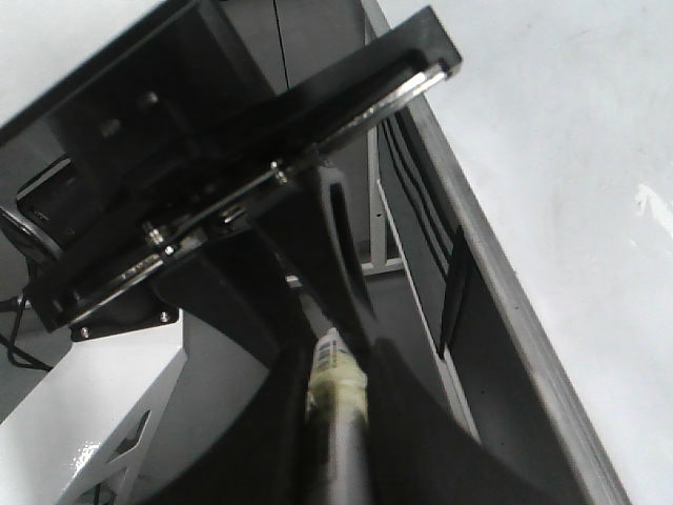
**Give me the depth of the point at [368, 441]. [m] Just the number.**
0.089

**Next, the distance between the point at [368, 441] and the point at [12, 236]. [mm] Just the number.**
363

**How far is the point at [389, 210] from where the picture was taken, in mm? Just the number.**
953

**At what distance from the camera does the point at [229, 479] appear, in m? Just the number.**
0.065

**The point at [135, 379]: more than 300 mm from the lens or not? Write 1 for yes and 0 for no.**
1

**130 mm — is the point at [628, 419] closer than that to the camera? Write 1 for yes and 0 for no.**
0

